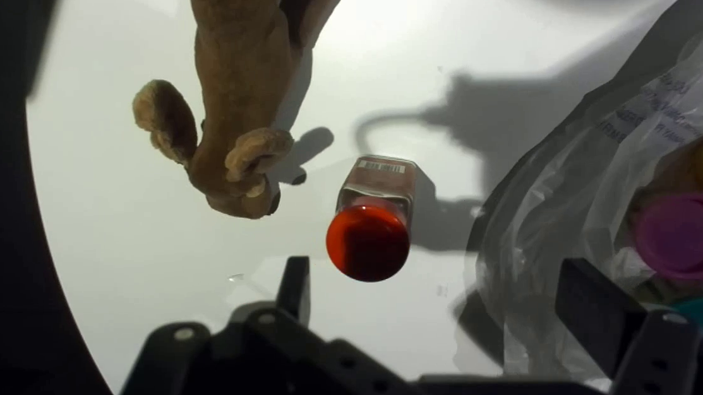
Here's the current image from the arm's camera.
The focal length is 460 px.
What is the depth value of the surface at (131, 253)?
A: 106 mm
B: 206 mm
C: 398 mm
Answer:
C
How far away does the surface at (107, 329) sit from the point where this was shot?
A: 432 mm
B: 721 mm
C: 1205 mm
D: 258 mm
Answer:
A
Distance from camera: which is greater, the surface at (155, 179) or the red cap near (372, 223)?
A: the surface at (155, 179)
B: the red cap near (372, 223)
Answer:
A
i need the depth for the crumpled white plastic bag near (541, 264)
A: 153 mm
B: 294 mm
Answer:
B
